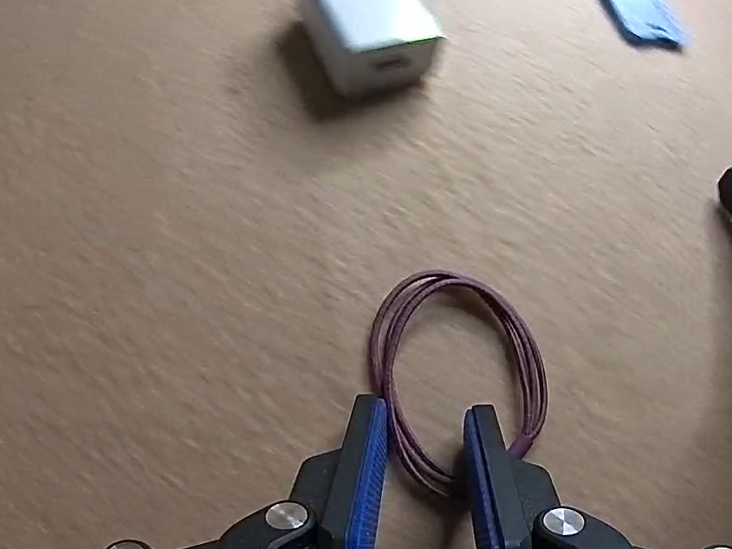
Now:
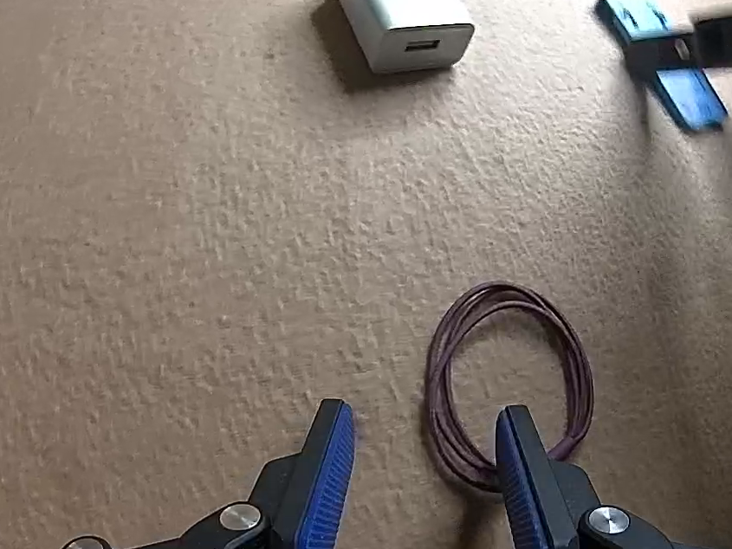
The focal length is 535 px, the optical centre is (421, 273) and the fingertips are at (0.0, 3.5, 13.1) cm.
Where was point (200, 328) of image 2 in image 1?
[181, 384]
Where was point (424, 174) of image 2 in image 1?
[401, 201]
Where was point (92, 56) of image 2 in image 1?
[60, 113]
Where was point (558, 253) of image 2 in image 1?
[552, 271]
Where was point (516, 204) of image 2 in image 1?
[503, 223]
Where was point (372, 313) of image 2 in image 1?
[355, 357]
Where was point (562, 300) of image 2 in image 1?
[556, 319]
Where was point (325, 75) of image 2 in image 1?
[293, 106]
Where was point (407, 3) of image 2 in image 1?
[369, 21]
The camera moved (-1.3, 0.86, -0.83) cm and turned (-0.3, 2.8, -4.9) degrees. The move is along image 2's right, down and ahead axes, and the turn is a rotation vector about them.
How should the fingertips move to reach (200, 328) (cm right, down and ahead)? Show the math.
Same point in image 1: (181, 384)
Lens distortion: too large to triangulate
Estimated depth ~ 13.9 cm
Right of the camera ~ -6.1 cm
Down from the camera ~ 1.5 cm
Offset = (right, down, depth) - fingertips = (-6.1, 1.5, 13.9) - (0.0, 3.5, 13.1) = (-6.1, -2.0, 0.8) cm
Between the fingers? no
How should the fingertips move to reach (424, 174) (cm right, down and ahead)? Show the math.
Same point in image 1: (401, 201)
Lens distortion: small
Without the rotation = (401, 201) rotated by (0.3, -2.8, 4.9) degrees = (381, 195)
Shift in x = 381 - 424 = -43 px
Pixels from centre = 381 - 421 = -40 px
Depth = (focal length * move right - pixels from centre * move ahead) / shift = (535 * (-1.3) - (-40) * (-0.83)) / (-43) = (-695.5 - 33.2) / (-43) = -728.7 / (-43) = 16.9 cm
Right of the camera = (x - centre x) * depth / focal length = (424 - 421) * 16.9 / 535 = 0.1 cm
Down from the camera = (y - centre y) * depth / focal length = (174 - 273) * 16.9 / 535 = -3.1 cm
Offset = (right, down, depth) - fingertips = (0.1, -3.1, 16.9) - (0.0, 3.5, 13.1) = (0.1, -6.6, 3.8) cm
Between the fingers? no
